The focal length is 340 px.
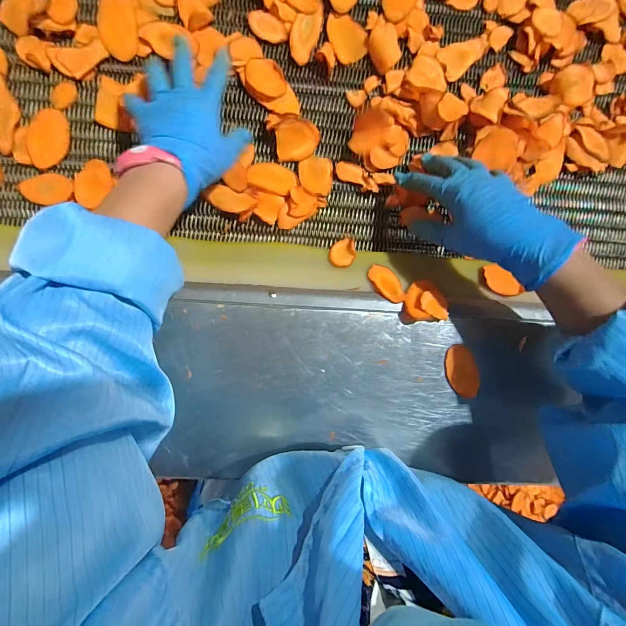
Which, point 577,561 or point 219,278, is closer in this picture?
point 577,561

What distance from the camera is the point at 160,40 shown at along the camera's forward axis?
1.275 feet

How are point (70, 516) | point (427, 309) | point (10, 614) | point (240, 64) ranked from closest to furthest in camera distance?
point (10, 614) → point (70, 516) → point (427, 309) → point (240, 64)

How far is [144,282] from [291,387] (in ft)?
0.597

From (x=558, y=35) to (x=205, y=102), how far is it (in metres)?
0.448

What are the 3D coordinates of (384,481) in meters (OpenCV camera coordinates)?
(0.055, 0.130, 0.265)

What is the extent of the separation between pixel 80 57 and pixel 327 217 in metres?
0.332

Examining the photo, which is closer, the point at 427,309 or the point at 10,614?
the point at 10,614

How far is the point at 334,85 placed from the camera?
41.6 centimetres

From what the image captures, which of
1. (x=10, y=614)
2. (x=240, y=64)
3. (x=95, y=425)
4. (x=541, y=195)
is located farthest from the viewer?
(x=541, y=195)

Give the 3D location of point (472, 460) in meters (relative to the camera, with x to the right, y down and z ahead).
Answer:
(0.180, 0.166, 0.385)

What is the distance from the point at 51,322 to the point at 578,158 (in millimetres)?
585

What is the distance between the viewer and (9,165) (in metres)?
0.384

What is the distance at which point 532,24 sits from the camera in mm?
415

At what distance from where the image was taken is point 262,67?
39.9 cm

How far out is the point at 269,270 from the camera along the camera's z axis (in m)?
0.387

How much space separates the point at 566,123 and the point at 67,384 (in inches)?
22.58

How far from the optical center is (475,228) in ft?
1.021

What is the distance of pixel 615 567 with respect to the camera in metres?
0.207

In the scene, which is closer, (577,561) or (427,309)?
(577,561)

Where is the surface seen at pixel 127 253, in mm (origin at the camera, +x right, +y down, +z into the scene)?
(-130, -42, 240)

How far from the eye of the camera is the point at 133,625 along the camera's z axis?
0.147 metres

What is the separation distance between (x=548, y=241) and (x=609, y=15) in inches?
15.72
